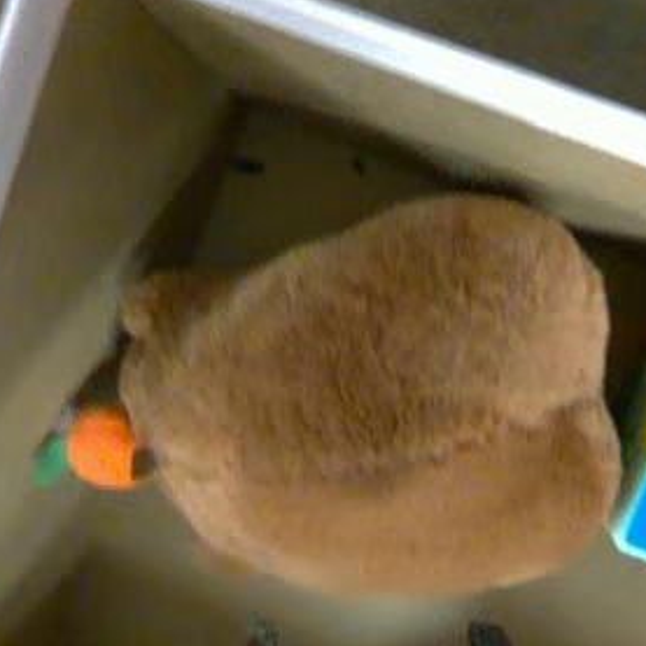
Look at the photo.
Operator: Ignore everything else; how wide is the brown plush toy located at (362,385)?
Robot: roughly 3.5 in
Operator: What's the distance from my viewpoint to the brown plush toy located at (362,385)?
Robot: roughly 5.4 in
